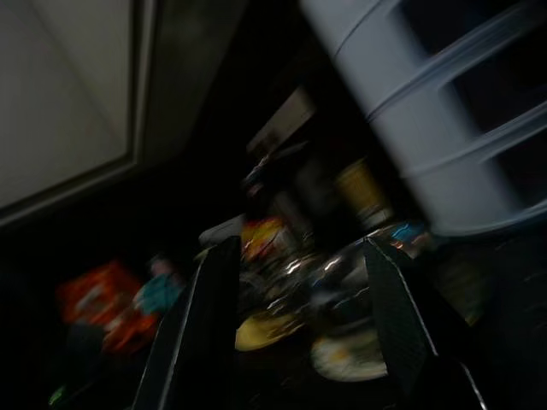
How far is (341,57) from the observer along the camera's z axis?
0.484m

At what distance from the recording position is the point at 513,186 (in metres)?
0.400

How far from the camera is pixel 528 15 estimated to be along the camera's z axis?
0.383m

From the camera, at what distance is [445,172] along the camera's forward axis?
0.435 m

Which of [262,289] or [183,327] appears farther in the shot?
[262,289]

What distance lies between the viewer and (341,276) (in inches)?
16.32

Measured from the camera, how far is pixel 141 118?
102.0 cm

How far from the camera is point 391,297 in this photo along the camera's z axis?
85 millimetres

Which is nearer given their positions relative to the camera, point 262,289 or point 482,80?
point 482,80

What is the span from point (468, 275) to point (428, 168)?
0.500 feet

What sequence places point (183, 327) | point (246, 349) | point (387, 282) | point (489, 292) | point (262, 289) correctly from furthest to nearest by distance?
point (262, 289)
point (246, 349)
point (489, 292)
point (387, 282)
point (183, 327)

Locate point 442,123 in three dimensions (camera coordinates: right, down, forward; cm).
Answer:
(20.3, -8.5, 41.5)

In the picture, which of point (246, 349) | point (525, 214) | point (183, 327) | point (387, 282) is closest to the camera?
point (183, 327)

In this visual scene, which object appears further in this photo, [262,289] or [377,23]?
[262,289]

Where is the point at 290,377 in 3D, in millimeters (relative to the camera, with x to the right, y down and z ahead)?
(19, 200, 377)

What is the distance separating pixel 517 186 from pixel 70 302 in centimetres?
129.0

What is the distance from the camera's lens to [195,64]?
93.3 centimetres

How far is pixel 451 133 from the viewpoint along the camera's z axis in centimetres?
41.1

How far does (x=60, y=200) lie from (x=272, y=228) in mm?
823

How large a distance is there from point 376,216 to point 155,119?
0.739m

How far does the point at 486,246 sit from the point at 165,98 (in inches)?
34.98

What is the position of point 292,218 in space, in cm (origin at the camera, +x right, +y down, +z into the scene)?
(4.4, 5.2, 77.6)

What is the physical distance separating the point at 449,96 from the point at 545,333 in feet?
0.874
